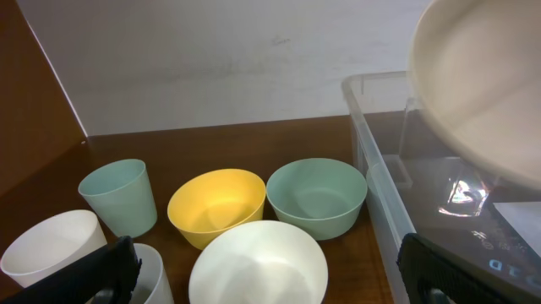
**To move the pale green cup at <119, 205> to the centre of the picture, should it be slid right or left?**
right

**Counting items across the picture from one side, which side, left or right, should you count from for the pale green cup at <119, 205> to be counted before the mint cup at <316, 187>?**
left

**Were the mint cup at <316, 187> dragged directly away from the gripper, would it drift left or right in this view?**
right

